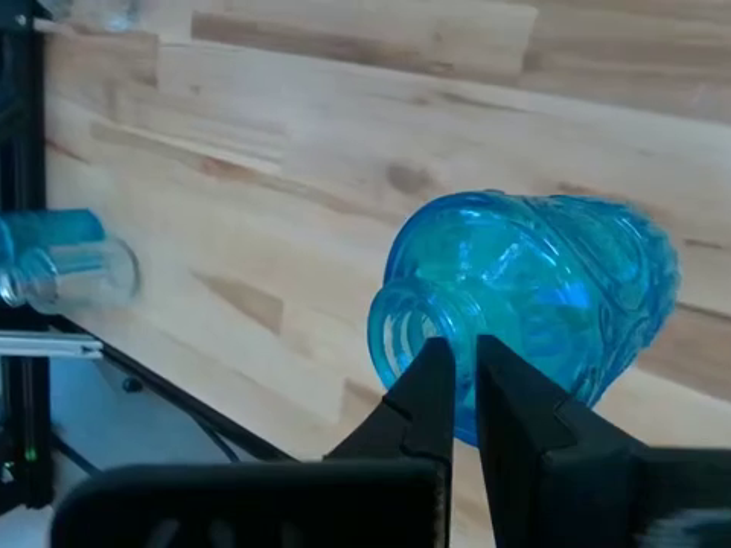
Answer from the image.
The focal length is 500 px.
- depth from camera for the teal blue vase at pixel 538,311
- Around 12.3 cm.
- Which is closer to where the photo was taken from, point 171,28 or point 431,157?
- Point 431,157.
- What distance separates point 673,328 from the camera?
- Around 24.5 cm.
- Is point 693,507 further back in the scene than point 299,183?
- No.
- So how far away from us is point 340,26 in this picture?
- Around 33.2 cm.
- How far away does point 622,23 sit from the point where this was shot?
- Around 23.7 cm.
